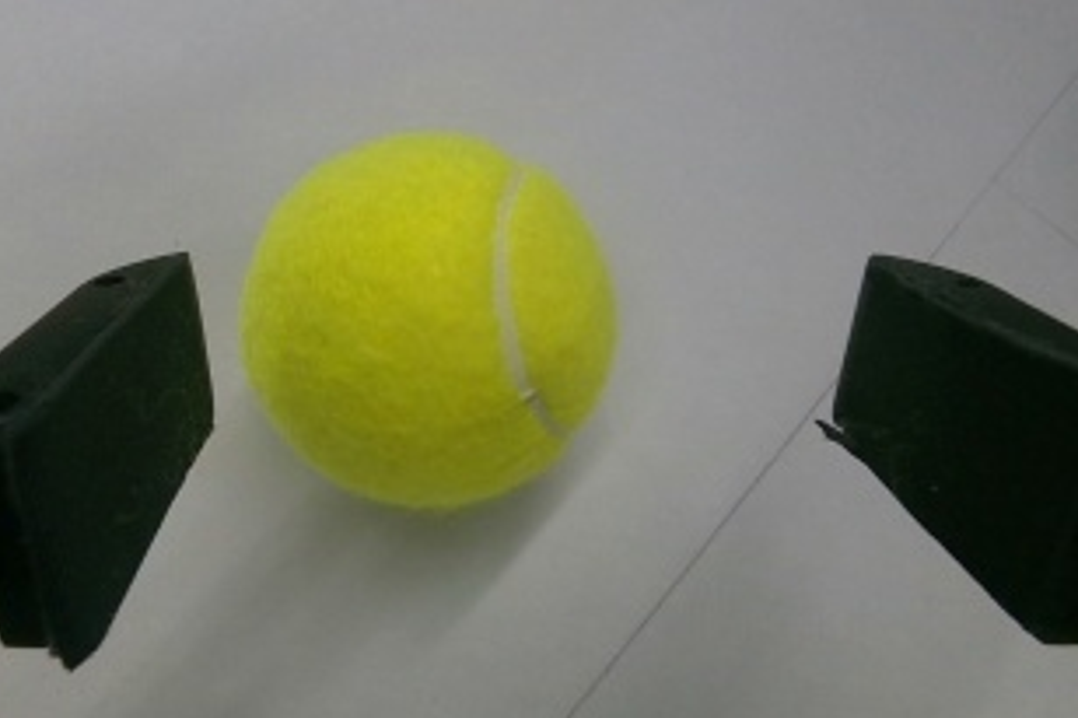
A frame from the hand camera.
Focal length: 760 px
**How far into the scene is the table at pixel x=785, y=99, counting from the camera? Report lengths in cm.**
22.0 centimeters

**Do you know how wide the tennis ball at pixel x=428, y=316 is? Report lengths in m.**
0.061 meters

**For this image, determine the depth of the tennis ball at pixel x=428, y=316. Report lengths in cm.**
10.8 centimeters

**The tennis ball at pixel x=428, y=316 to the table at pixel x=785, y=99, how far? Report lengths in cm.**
16.4 centimeters

